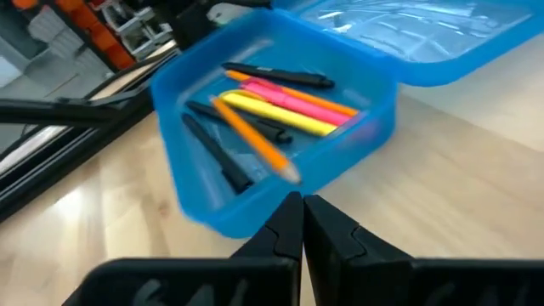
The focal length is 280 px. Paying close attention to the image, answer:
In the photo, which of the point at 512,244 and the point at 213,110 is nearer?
the point at 512,244

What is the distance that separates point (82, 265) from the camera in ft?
0.678

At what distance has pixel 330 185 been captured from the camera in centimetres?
16.3

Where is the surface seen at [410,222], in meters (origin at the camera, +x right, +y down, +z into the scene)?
(0.066, 0.032, 0.132)

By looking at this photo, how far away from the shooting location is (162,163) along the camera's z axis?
24.7cm

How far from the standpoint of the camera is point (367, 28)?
0.250 m

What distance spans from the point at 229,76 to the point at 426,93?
0.183 metres

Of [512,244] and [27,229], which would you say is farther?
[27,229]

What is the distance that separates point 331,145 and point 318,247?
70 mm

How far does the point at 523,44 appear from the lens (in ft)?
0.555

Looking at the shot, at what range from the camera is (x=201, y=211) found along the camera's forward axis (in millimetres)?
159

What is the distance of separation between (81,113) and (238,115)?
0.181 metres

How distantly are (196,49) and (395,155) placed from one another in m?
0.225

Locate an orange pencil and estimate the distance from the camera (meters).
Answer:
(253, 139), 0.186 meters

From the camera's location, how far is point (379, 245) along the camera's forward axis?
6.4cm

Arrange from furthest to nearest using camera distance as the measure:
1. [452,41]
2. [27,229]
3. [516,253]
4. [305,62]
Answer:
[27,229]
[305,62]
[452,41]
[516,253]

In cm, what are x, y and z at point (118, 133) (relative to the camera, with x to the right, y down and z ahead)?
(-17.6, -2.4, 31.2)

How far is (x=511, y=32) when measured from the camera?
0.149m
